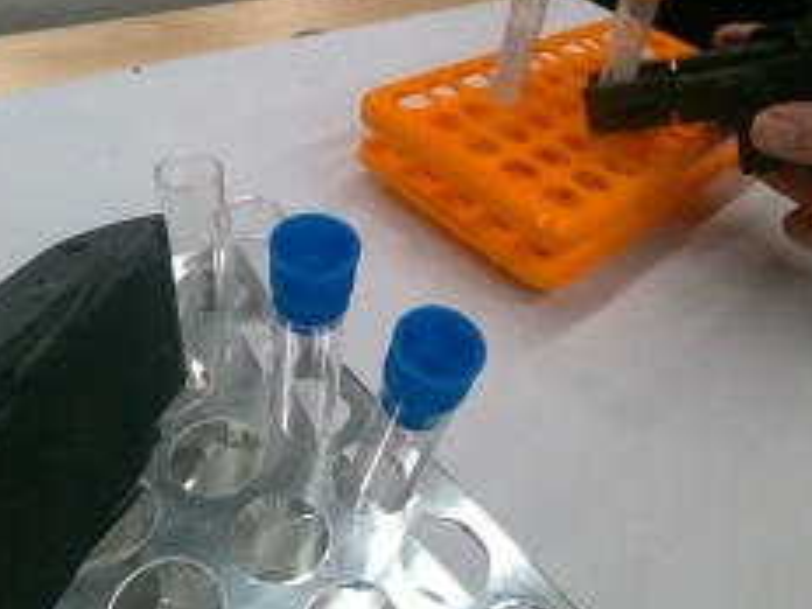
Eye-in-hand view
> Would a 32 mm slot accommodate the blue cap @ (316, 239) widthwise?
Yes
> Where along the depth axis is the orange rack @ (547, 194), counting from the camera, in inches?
12.6 in
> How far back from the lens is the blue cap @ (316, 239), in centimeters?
14.1 cm
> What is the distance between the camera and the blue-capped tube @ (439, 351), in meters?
0.133 m
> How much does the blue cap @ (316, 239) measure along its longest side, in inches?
0.8 in
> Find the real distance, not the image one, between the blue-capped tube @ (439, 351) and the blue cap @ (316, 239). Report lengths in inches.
1.2 in
